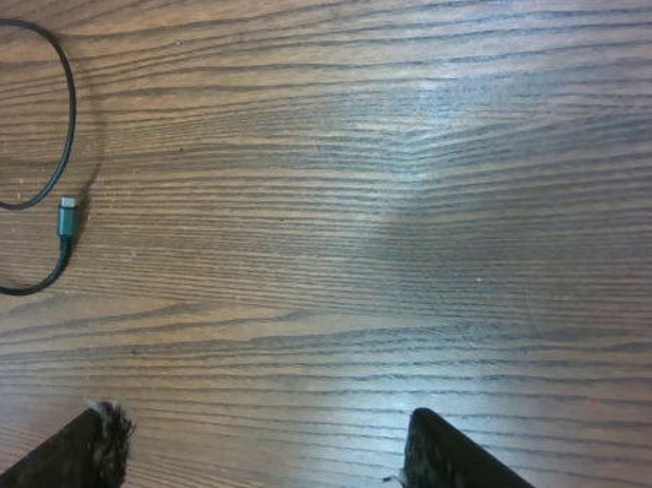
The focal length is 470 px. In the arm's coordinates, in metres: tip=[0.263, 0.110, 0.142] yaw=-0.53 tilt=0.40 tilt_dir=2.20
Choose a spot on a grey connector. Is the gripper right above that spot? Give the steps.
Grey connector: at (68, 202)
Where the gripper would land: (386, 253)
Gap right in the picture ≈ -0.198 m
Gap up in the picture ≈ 0.013 m
Picture right, in the arm's axes = (cos(yaw), sin(yaw)) = (cos(-0.53), sin(-0.53)) = (0.863, -0.506)
Picture up, in the arm's axes = (-sin(yaw), cos(yaw)) = (0.506, 0.863)
Move = gap right × picture right + gap up × picture up = -0.198 × (0.863, -0.506) + 0.013 × (0.506, 0.863) = (-0.164, 0.111) m
Goal = tip + move = (0.263, 0.110) + (-0.164, 0.111) = (0.099, 0.221) m
Distance to move = √((-0.164)² + 0.111²) = 0.198 m
Lined up (within 0.02 m)? 0.198 ≥ 0.02, so no
